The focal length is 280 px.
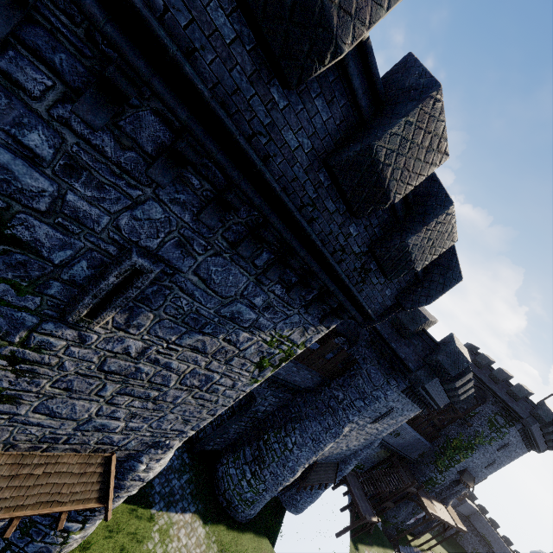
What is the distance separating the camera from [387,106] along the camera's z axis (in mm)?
4176

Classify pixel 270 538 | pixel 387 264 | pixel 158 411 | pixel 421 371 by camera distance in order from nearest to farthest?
pixel 387 264 → pixel 158 411 → pixel 421 371 → pixel 270 538

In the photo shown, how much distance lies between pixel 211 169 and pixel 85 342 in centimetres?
424

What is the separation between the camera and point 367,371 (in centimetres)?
1745

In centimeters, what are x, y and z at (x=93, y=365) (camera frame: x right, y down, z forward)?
(-394, 193, 597)

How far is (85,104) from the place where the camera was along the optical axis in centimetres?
318

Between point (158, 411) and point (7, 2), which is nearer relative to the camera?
point (7, 2)

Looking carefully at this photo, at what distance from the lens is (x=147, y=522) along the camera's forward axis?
13.3 metres

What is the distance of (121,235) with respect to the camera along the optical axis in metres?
4.45

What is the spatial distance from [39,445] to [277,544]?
19.3 meters

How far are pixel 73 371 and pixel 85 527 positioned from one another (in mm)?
8173

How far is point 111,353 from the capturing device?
234 inches

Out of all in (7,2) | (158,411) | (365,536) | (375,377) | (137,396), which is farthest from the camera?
(365,536)

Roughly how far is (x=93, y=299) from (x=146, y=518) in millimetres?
14622

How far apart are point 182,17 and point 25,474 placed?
1007 cm

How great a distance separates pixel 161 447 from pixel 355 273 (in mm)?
8619

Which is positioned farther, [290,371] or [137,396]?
[290,371]

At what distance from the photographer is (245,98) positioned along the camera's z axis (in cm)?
348

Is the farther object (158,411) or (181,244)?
(158,411)

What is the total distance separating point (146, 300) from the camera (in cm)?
542

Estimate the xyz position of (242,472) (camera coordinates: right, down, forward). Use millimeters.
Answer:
(-2193, 12575, 17766)

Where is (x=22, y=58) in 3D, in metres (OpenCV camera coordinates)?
(-2.66, -2.29, 2.90)

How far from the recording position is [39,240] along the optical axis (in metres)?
4.04
